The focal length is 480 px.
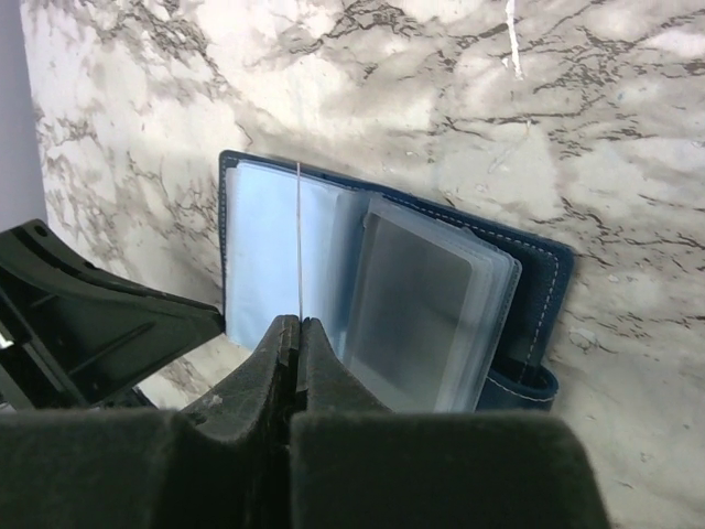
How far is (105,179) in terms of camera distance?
1.277 ft

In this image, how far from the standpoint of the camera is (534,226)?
0.507ft

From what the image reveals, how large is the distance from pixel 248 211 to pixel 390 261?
0.07m

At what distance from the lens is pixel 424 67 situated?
0.17 metres

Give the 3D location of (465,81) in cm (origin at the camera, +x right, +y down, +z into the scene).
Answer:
(3.7, -6.0, 16.0)

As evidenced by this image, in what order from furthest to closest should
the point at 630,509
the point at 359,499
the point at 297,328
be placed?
the point at 630,509 > the point at 297,328 > the point at 359,499

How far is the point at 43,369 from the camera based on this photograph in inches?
8.91

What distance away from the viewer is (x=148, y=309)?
0.24 m

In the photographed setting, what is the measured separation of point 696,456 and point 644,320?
3.9cm

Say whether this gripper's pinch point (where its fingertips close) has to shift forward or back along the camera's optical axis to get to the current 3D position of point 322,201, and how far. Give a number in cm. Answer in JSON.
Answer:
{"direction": "forward", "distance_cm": 4.3}

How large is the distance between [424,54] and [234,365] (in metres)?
0.22

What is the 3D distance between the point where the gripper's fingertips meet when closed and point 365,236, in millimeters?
56

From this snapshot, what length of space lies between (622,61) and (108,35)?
341 mm

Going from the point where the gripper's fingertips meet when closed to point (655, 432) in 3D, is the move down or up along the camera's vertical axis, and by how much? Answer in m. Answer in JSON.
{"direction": "down", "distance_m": 0.029}

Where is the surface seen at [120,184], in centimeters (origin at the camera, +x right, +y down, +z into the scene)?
(-18.6, -6.4, 37.0)

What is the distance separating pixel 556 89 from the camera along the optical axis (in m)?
0.14

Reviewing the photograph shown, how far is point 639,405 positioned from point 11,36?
642 mm

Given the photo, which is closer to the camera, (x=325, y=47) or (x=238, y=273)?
(x=325, y=47)

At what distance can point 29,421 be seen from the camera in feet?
0.10

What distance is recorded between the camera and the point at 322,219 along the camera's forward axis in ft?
0.63

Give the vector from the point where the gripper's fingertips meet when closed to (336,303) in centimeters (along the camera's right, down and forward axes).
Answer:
(0.9, -0.3, 5.3)

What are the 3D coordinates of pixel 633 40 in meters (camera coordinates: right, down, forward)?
(0.072, -0.058, 0.128)

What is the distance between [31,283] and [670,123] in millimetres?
256

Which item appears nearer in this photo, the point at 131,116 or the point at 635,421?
the point at 635,421

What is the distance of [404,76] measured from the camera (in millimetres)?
175

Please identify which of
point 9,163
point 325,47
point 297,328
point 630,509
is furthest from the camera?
point 9,163

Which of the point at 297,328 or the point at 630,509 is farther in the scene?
the point at 630,509
